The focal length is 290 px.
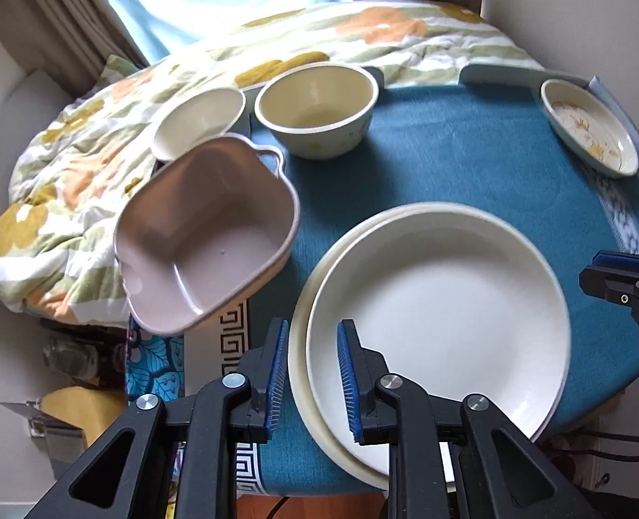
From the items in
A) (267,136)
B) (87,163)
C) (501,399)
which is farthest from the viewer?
(87,163)

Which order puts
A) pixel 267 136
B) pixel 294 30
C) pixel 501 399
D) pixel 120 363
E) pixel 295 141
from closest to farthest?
1. pixel 501 399
2. pixel 295 141
3. pixel 267 136
4. pixel 294 30
5. pixel 120 363

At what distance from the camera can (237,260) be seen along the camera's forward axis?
0.798 ft

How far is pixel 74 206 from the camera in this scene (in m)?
0.58

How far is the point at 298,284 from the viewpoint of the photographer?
9.00 inches

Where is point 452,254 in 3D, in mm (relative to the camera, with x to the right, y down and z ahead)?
(94, -3, 188)

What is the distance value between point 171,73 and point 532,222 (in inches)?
41.15

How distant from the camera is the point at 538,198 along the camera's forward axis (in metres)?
0.22

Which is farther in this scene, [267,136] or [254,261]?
[267,136]

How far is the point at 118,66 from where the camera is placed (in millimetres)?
889

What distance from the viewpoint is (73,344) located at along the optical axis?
89.9 centimetres

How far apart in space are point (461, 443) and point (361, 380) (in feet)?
0.12

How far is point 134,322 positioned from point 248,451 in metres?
0.15

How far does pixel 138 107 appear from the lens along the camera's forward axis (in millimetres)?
680

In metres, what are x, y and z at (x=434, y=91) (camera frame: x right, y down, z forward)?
(0.143, -0.207, 0.290)

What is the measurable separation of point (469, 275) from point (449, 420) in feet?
0.47

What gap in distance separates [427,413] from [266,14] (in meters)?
1.45

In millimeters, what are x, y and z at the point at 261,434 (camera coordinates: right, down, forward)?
(-15, 47, 65)

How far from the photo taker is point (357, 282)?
0.635 feet

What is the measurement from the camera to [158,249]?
0.797 feet

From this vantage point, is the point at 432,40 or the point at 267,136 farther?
the point at 432,40

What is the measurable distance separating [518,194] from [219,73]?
0.83 meters

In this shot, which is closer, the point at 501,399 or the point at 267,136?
the point at 501,399
